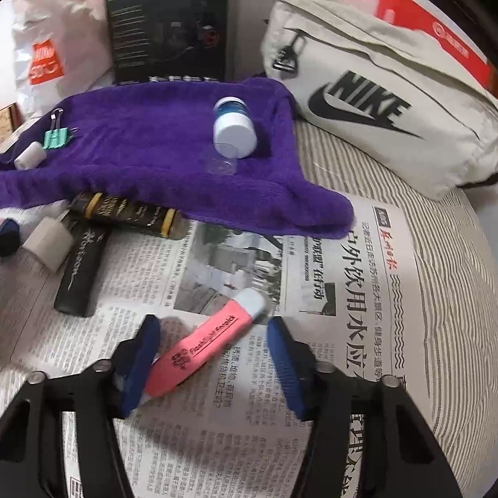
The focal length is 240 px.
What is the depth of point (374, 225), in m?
0.156
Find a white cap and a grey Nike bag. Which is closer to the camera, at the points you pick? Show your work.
White cap: at (250, 300), depth ≈ 12.6 cm
Grey Nike bag: at (365, 99), depth ≈ 17.3 cm
Comparison: 12.6 < 17.3
Answer: white cap
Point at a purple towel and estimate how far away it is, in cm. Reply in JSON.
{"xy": [142, 142], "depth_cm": 21.3}
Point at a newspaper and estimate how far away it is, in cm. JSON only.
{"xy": [225, 434], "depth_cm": 9.1}
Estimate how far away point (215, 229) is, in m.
0.159
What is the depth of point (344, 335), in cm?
11.9
